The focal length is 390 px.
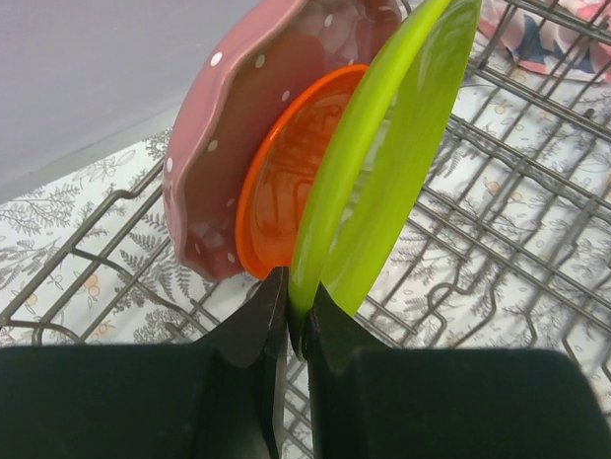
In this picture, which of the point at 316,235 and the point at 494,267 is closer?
the point at 316,235

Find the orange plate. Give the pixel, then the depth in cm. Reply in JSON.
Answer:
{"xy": [287, 188], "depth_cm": 23.3}

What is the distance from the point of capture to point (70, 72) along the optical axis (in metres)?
0.305

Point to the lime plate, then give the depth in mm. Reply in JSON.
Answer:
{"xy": [385, 159], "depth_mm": 185}

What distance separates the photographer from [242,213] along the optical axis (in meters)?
0.197

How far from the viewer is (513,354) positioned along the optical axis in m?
0.034

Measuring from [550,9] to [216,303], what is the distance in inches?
13.81

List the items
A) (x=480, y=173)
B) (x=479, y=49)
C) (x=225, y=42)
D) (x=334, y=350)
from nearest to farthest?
(x=334, y=350) → (x=225, y=42) → (x=480, y=173) → (x=479, y=49)

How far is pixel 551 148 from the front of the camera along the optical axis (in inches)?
12.69

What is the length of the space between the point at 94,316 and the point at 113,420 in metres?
0.335

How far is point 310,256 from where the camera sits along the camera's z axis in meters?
0.107

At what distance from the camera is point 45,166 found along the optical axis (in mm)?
360

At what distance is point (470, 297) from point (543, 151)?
13.9 centimetres

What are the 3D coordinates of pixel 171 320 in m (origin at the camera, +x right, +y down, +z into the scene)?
(-0.108, 0.073, 0.310)

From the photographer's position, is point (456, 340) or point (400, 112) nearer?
point (400, 112)

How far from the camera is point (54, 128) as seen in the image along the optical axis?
0.344 m

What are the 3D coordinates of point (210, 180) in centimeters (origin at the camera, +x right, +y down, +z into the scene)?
(-4.3, -2.2, 17.5)

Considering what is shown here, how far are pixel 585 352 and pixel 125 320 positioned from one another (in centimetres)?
35.4

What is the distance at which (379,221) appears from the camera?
205 millimetres
